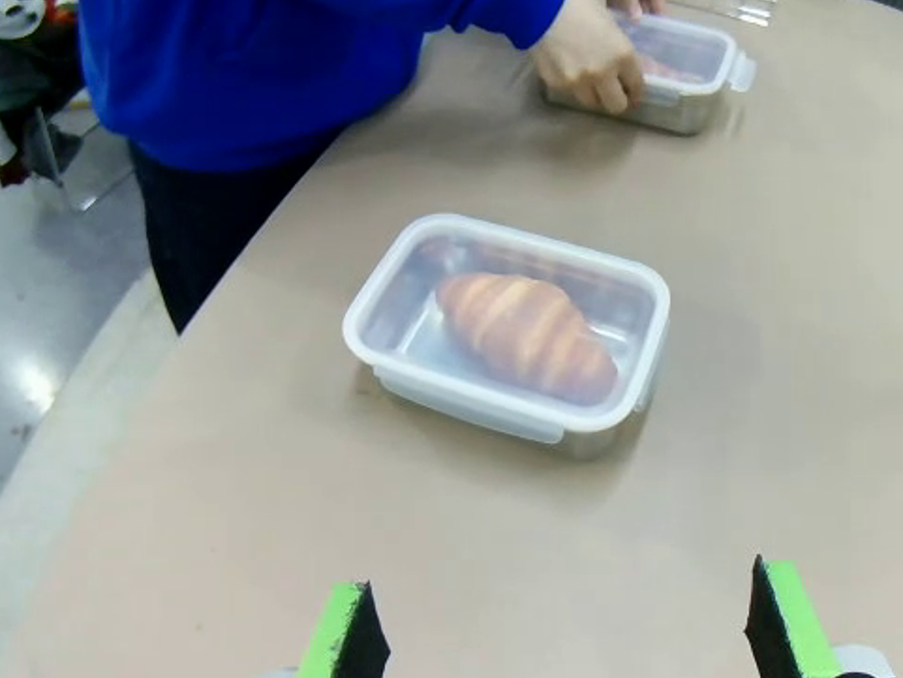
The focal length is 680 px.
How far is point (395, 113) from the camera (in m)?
0.636
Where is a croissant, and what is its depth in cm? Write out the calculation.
Pixel: (528, 331)
Edges: (494, 374), (565, 295)
Apparent size = √((565 - 494)² + (374 - 295)²) = 106 px
Actual size ≈ 7.2 cm
Distance = focal length · actual size / apparent size = 680 · 7.2 / 106 = 46.2 cm
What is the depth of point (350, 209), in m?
0.559
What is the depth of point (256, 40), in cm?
48.4
